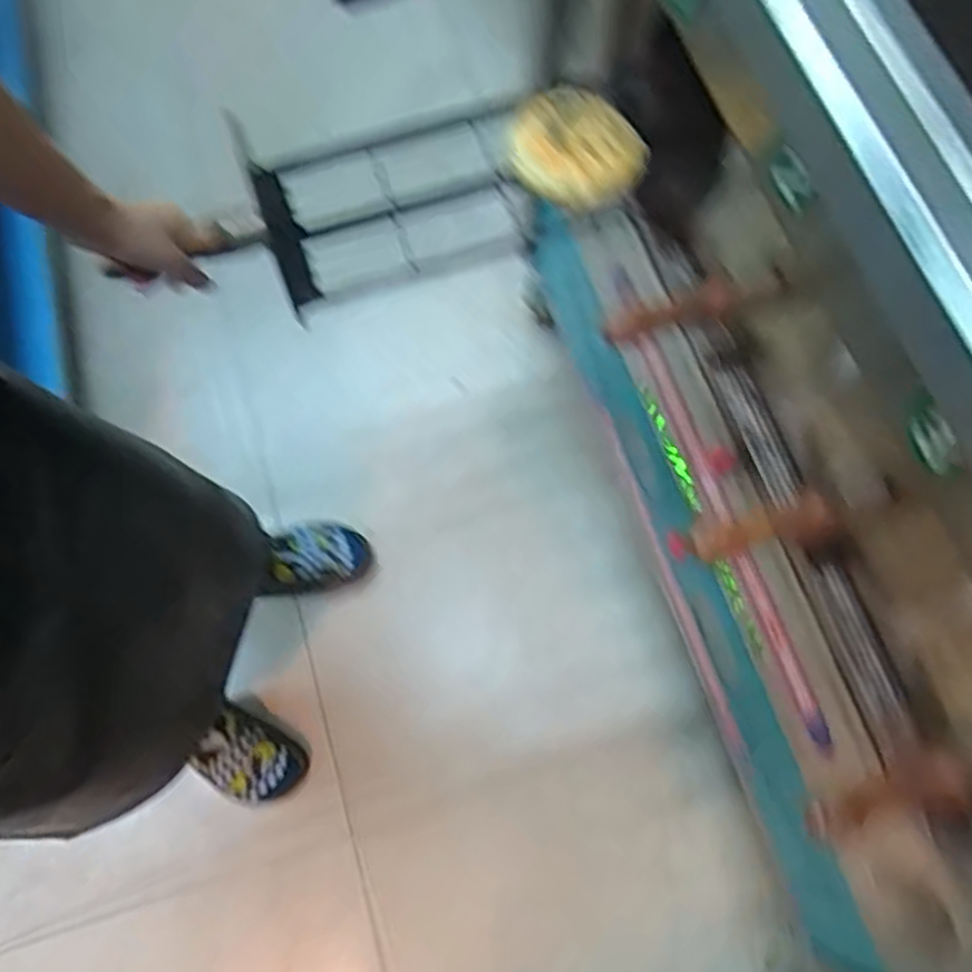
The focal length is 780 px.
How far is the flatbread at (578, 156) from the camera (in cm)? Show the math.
Endpoints: (525, 102), (621, 198)
True span ~ 12.6 cm
Apparent span = sqrt((621 - 525)**2 + (198 - 102)**2) = 136 px
Depth = focal length * true span / apparent span = 780 * 12.6 / 136 = 72.3 cm
